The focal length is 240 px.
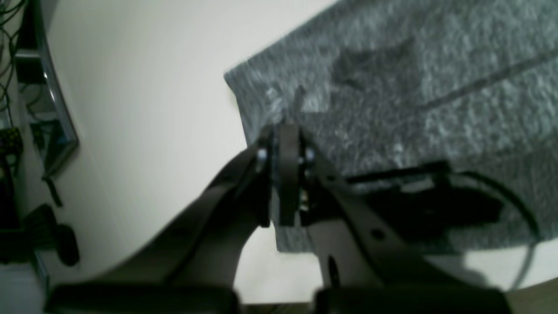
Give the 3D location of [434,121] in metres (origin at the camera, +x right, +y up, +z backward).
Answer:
(0.086, 0.022, -0.133)

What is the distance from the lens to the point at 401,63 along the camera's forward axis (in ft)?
0.452

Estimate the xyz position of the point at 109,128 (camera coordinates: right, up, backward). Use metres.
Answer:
(-0.270, 0.048, -0.364)

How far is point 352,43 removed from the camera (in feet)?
0.489

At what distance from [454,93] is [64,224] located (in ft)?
2.858

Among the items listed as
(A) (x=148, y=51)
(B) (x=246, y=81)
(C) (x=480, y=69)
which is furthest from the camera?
(A) (x=148, y=51)

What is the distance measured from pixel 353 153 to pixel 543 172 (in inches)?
3.62

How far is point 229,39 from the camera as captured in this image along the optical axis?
0.194m

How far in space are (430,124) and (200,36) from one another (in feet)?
0.654

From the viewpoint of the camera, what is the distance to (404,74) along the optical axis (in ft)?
0.453

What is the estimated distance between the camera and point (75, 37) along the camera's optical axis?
1.188 feet

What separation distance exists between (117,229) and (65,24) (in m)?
0.359

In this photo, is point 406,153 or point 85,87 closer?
point 406,153

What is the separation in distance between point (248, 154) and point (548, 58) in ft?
0.467

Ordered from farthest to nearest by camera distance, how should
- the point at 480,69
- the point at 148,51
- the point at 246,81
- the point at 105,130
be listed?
1. the point at 105,130
2. the point at 148,51
3. the point at 246,81
4. the point at 480,69

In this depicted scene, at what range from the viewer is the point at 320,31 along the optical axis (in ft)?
0.509

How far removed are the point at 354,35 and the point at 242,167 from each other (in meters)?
0.114

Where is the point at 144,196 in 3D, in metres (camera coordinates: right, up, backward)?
(-0.203, -0.054, -0.342)

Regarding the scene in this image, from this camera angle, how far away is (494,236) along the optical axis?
126mm

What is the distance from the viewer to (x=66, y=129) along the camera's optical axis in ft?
1.489

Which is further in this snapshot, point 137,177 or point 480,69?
point 137,177

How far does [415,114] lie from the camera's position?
13.8 centimetres

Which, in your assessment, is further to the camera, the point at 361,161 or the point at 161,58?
the point at 161,58
